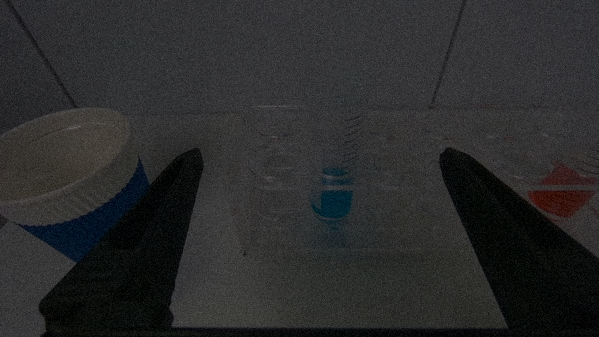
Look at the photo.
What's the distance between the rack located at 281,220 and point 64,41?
Roughly 284 millimetres in a straight line.
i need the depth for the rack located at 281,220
About 252 millimetres from the camera.
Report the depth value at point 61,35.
It's 297 millimetres away.
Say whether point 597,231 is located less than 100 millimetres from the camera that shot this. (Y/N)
N
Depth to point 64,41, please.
301 millimetres or so.
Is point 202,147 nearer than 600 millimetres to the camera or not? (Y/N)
Y
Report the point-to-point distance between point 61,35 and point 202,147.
173 millimetres
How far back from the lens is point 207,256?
238 millimetres from the camera.
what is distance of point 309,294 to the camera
That's 211 millimetres.
